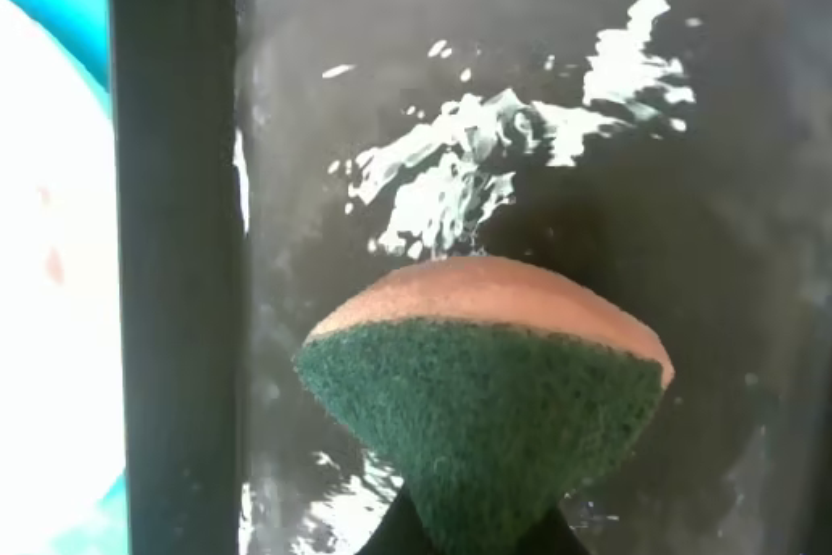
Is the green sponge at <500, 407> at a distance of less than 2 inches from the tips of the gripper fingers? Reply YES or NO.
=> YES.
